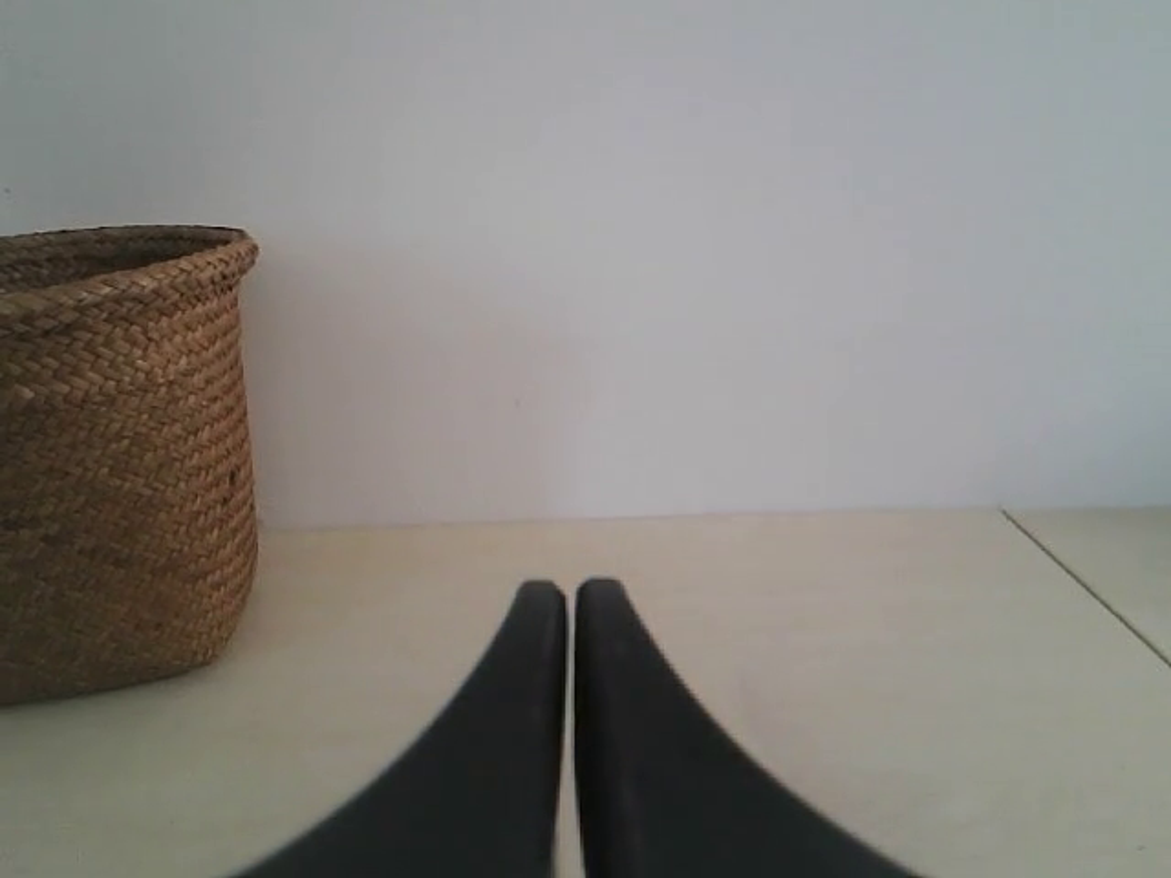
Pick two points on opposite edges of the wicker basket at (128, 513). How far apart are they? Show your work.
Physical size ≈ 29.2 cm
Opposite edges: (128, 227), (128, 683)
Apparent size = 683 - 227 = 456 px
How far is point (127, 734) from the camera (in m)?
0.483
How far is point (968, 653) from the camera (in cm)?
53.5
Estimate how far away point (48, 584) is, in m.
0.468
